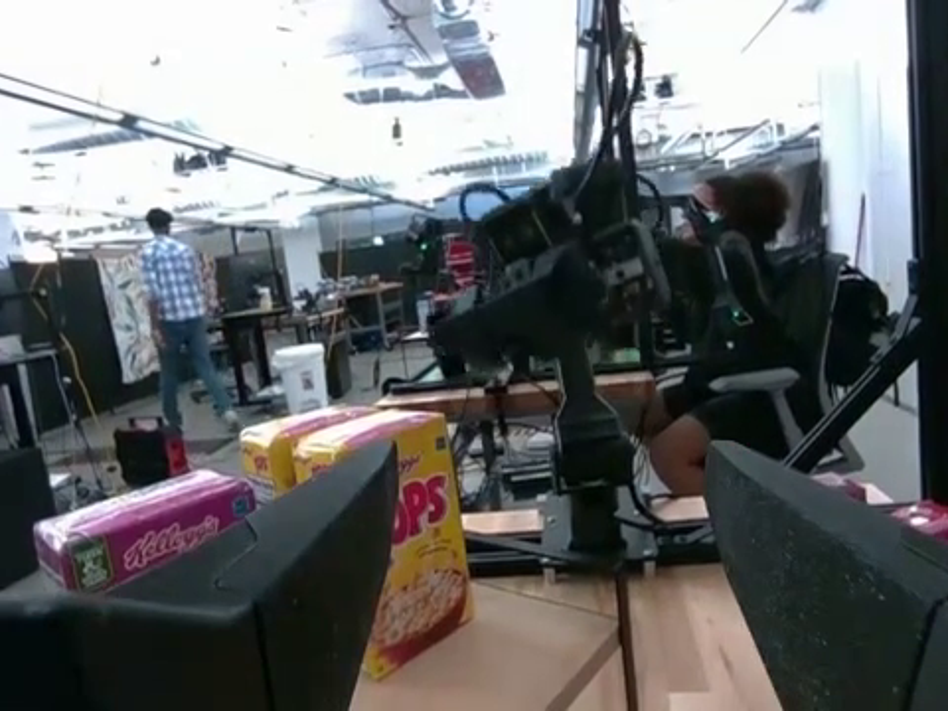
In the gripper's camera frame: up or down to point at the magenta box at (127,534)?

Down

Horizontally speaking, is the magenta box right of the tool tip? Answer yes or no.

No

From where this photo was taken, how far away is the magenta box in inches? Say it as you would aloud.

Nine inches

